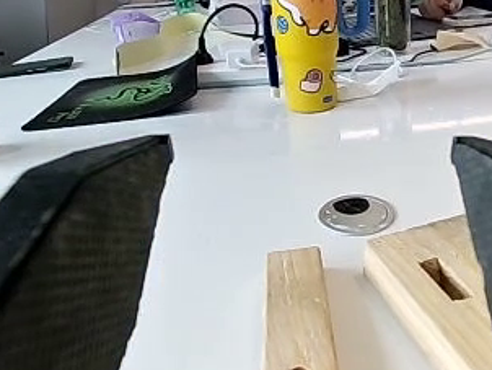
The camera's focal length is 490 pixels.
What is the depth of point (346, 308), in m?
0.284
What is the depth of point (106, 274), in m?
0.074
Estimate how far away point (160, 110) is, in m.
0.690
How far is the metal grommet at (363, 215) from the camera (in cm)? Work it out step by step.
Real span ≈ 5.8 cm
Opposite edges: (318, 215), (395, 215)
Span in the image = 395 - 318 = 77 px
Depth = focal length · real span / span in the image = 490 · 5.8 / 77 = 36.9 cm
